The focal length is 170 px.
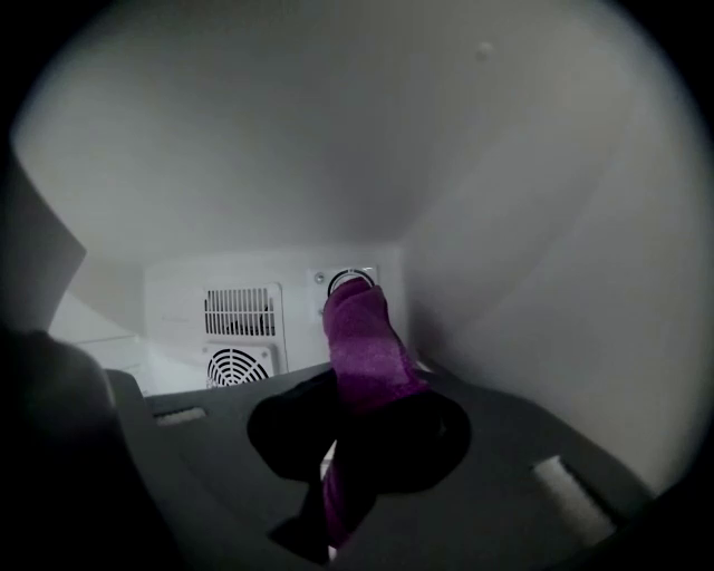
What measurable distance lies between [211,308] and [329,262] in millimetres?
130

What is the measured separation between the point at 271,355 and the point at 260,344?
0.61 inches

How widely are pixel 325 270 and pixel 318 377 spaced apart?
0.088 metres

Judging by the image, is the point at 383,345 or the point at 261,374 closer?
the point at 383,345

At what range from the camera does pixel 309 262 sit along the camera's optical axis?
0.144 meters

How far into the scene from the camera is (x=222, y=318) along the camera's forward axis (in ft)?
0.444

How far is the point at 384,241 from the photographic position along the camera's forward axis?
5.67 inches

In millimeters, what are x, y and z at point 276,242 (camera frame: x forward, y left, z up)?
(132, 73, 33)

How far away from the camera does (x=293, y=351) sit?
13.6 centimetres

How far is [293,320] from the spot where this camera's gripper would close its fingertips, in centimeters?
6.4

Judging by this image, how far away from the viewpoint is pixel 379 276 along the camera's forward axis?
146 mm

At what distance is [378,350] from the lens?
82 millimetres

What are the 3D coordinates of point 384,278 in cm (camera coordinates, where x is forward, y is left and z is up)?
(14.6, -2.0, 0.3)

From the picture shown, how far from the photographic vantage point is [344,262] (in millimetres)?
145

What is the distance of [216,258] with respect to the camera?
0.448ft

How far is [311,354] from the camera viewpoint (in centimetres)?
13.7

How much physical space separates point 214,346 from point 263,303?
2.72 inches

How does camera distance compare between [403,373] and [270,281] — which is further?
[270,281]

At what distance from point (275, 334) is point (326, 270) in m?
0.074

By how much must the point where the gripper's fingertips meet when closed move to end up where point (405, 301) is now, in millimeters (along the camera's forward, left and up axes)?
(37, -45, 35)

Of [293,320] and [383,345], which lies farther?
[293,320]

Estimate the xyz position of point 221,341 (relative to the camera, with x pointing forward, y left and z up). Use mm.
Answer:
(132, 137, -59)

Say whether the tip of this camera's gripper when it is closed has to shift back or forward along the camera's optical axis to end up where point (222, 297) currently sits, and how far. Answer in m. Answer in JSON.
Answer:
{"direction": "forward", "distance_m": 0.029}

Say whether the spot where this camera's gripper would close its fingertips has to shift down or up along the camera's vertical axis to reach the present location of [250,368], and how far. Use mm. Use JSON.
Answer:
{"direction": "down", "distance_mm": 25}

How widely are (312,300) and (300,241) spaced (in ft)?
0.168
